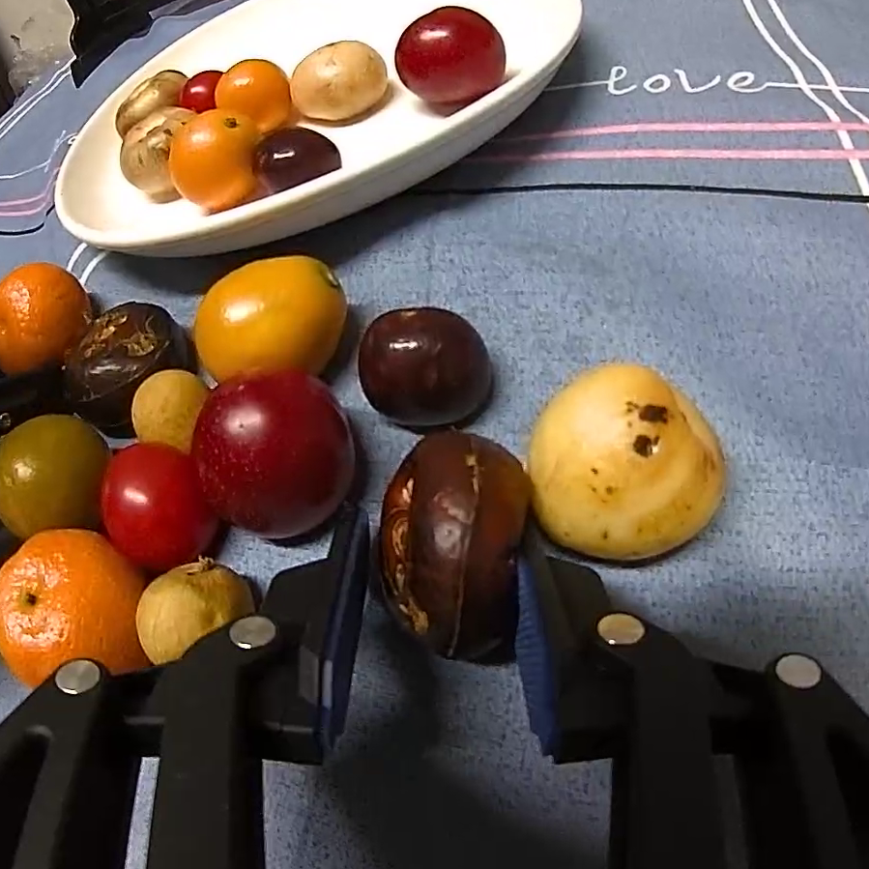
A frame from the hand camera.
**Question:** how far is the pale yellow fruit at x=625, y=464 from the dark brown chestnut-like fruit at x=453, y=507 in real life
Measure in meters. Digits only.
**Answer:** 0.030

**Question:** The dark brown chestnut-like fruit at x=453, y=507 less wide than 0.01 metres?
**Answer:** nope

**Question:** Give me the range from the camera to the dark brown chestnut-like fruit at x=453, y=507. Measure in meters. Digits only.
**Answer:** 0.099

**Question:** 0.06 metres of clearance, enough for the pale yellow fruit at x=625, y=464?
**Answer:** yep

